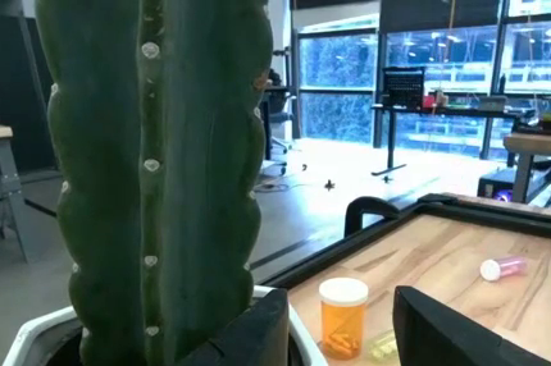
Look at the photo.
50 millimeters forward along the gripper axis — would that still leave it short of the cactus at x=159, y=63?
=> no
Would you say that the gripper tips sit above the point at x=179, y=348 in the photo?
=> yes
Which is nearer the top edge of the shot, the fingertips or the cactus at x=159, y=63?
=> the cactus at x=159, y=63
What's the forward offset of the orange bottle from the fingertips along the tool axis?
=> 244 millimeters
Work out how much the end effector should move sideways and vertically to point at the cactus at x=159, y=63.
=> 48 millimeters to the left, 61 millimeters up
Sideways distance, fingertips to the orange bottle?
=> 28 millimeters to the right
